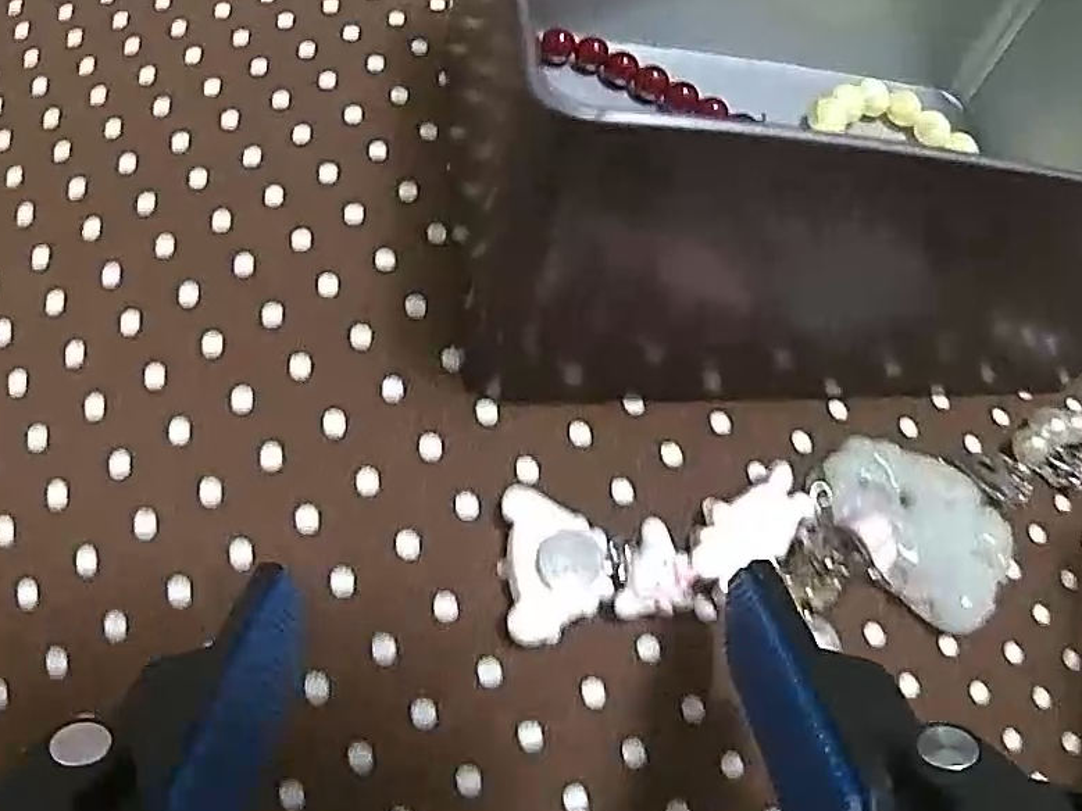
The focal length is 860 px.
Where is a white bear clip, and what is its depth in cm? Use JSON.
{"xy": [559, 557], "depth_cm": 13.2}
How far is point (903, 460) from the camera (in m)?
0.149
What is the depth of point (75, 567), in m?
0.122
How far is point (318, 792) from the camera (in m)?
0.114
